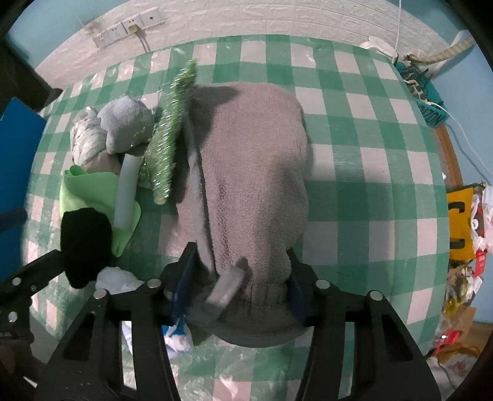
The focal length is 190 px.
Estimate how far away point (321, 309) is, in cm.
6.2
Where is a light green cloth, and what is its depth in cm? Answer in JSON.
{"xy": [83, 190], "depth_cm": 13.1}
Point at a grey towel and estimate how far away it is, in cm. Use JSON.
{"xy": [247, 128], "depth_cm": 12.5}
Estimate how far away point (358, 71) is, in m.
0.16
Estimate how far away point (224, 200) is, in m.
0.11
